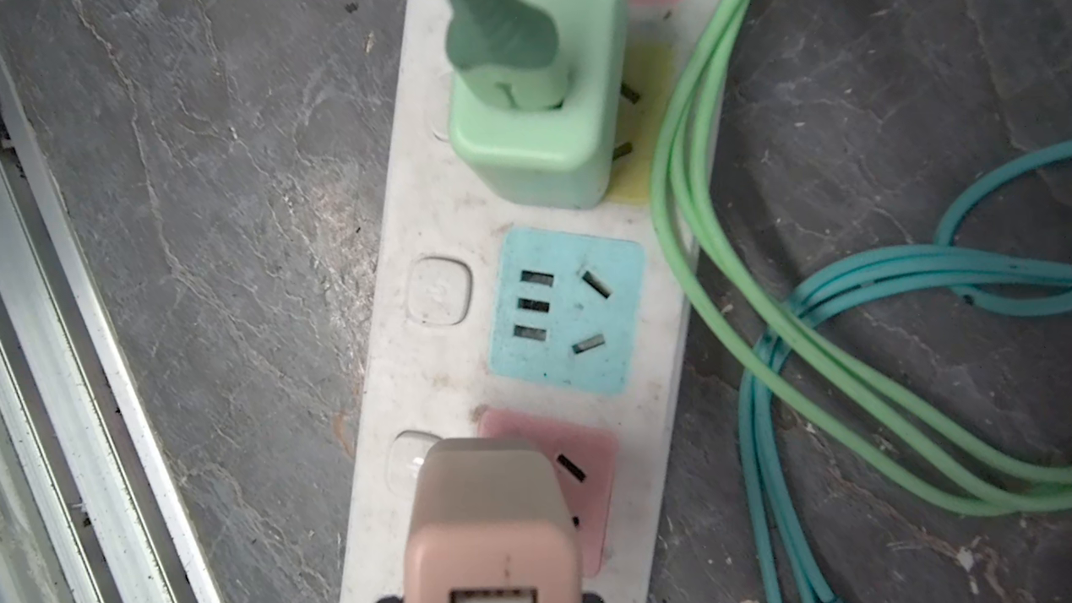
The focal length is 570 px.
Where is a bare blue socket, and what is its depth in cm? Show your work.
Pixel: (564, 313)
Edges: (556, 386), (576, 233)
Apparent size = √((576 - 556)² + (386 - 233)²) = 154 px
Real size ≈ 3.5 cm
Distance = focal length · real size / apparent size = 570 · 3.5 / 154 = 13.0 cm
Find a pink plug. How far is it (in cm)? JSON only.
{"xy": [487, 515], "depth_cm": 8.3}
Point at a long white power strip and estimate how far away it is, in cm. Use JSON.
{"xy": [399, 323], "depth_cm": 14.4}
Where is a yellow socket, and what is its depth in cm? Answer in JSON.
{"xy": [648, 84], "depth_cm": 12.9}
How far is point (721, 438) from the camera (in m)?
0.158
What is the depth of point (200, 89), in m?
0.188
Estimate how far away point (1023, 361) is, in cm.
14.2
